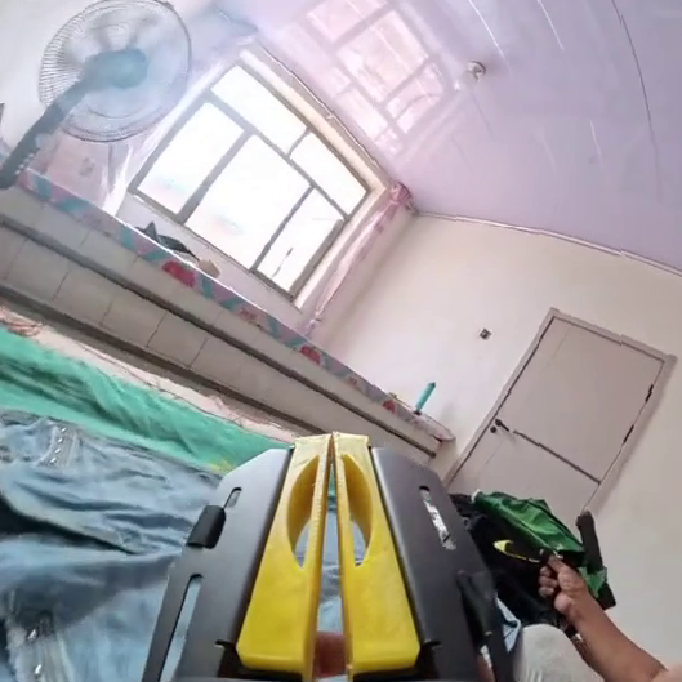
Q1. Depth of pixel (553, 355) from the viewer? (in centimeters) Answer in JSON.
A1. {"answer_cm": 273.9}

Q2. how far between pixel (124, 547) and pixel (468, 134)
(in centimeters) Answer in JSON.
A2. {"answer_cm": 359.0}

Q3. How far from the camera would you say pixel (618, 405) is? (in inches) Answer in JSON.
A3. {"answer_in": 88.2}

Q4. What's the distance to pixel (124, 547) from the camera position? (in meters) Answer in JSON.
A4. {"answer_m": 0.246}

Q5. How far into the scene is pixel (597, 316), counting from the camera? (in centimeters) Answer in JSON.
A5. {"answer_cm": 266.2}

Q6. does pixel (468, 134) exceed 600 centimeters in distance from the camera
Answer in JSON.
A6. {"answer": false}

